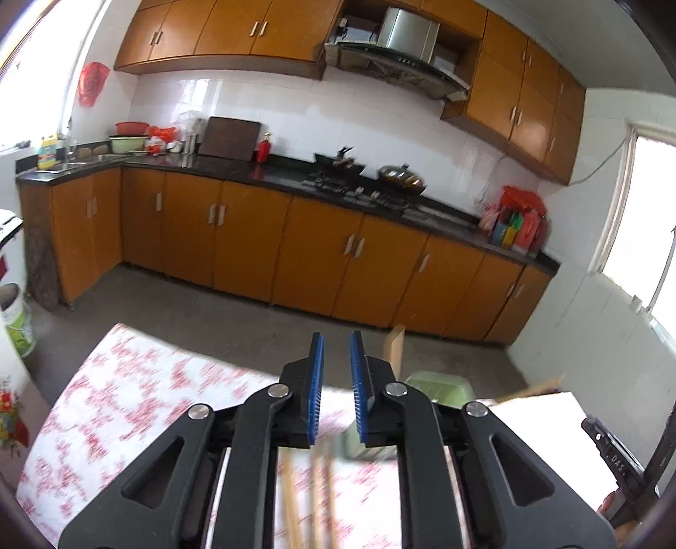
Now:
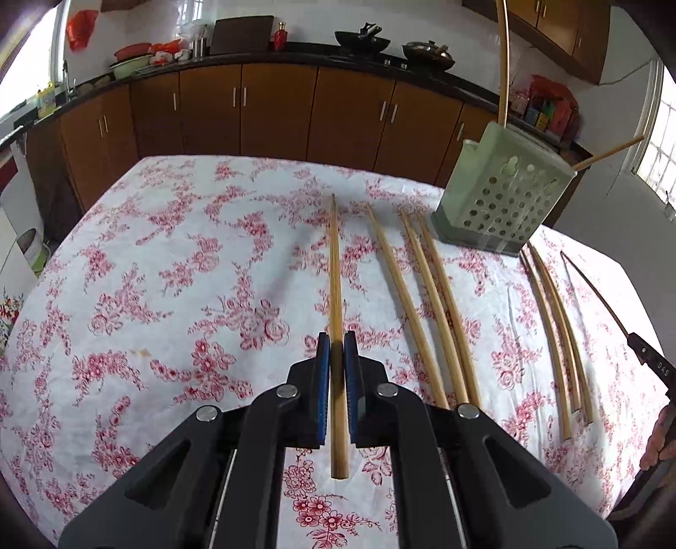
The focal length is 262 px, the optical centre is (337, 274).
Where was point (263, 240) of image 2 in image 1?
hidden
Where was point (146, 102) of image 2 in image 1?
[133, 193]
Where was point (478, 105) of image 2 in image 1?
[443, 236]
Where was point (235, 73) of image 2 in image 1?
[216, 188]
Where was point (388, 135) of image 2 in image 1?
[353, 269]
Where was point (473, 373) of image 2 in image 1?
out of view
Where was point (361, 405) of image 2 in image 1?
on the gripper
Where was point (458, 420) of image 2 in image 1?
on the gripper
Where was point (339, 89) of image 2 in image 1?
[309, 221]
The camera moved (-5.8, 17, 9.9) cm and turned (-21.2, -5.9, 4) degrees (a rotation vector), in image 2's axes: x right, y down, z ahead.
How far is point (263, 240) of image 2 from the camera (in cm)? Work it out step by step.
Same point in image 1: hidden, so can't triangulate
Depth by eye ~ 22.4 cm
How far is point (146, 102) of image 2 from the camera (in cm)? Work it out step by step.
Same point in image 1: (133, 193)
Lens distortion: too large to triangulate
Depth by eye ~ 93.5 cm
